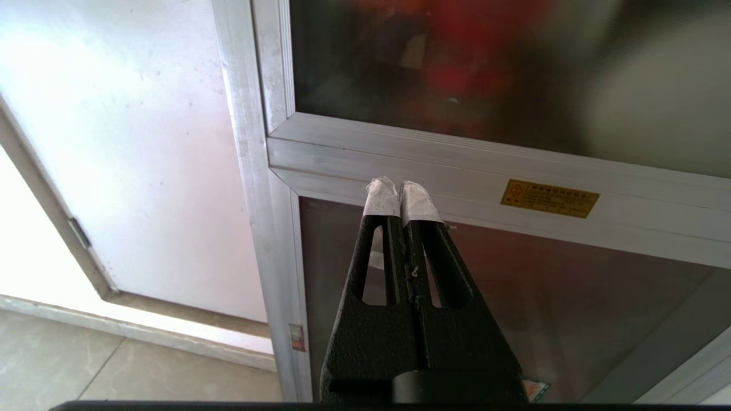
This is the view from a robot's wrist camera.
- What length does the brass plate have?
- Roughly 9.8cm.
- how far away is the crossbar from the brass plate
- Roughly 8.0cm.
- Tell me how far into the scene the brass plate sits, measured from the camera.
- Roughly 41.4cm.
